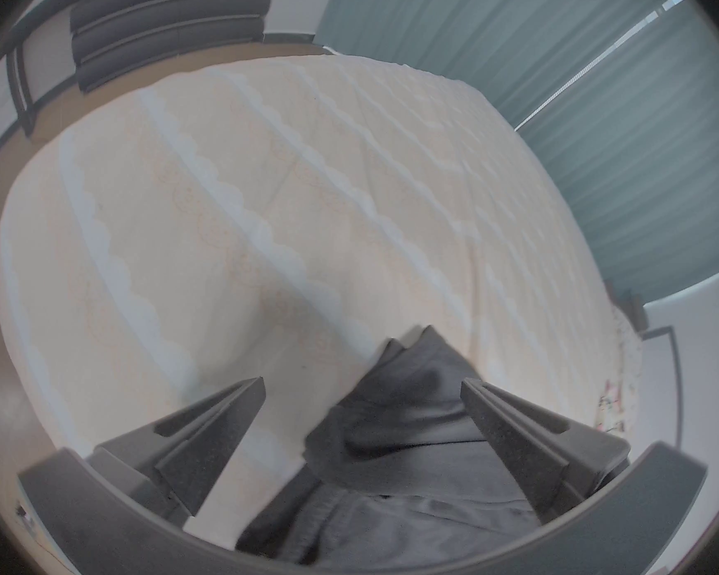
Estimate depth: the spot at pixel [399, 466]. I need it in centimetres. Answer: That's 10.1 centimetres.
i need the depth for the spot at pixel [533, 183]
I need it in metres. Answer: Approximately 0.451 metres.
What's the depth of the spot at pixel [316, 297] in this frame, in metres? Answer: Roughly 0.118 metres from the viewpoint.
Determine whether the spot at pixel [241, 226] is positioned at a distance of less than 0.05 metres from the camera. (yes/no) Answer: no
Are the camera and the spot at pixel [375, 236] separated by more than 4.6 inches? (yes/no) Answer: yes
